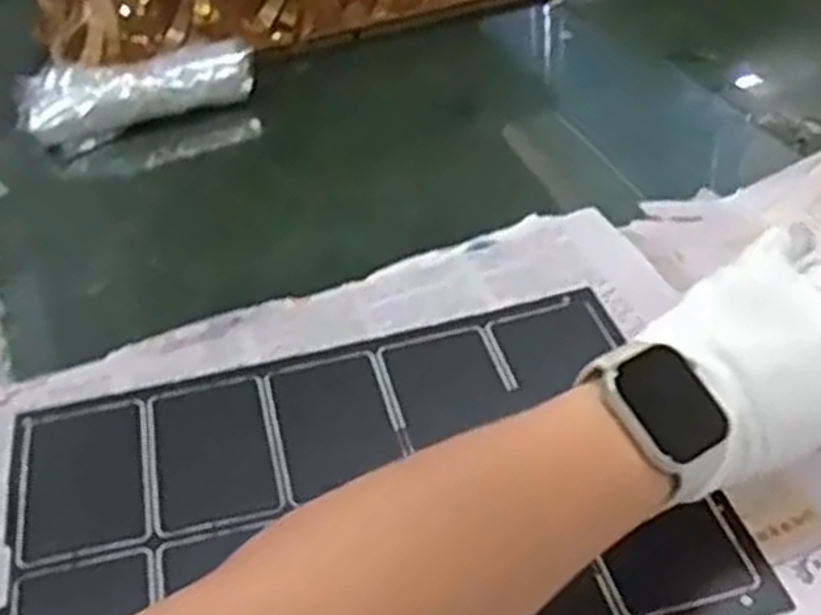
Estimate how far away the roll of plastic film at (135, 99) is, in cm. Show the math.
Edge pixels: (16, 111), (253, 80)
Actual size ≈ 20.9 cm
Size in pixels = sqrt((253 - 16)^2 + (111 - 80)^2) = 239 px
Focal length ≈ 980 px
Depth = focal length * actual size / size in pixels = 980 * 20.9 / 239 = 85.7 cm
